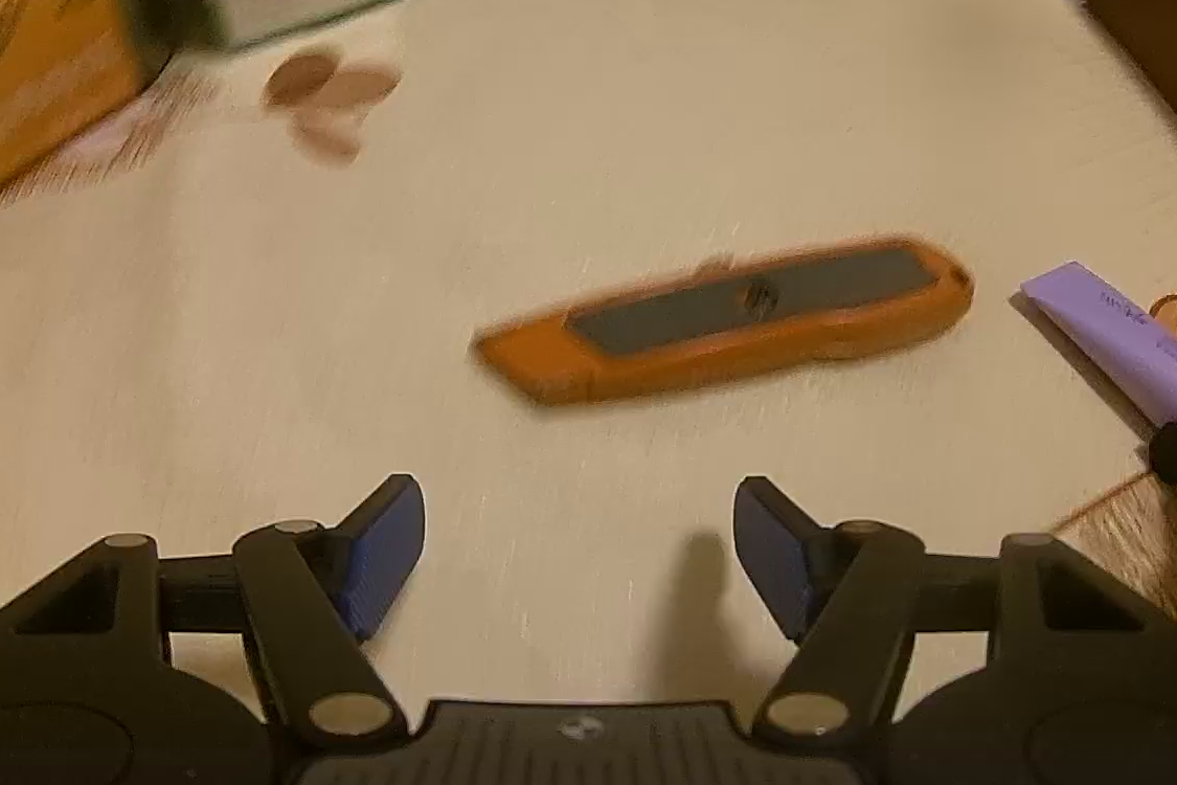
Can the hand, opened 16 mm, get around the orange utility knife? (Y/N)
=> N
Depth reading at the orange utility knife? In mm, please.
=> roughly 204 mm
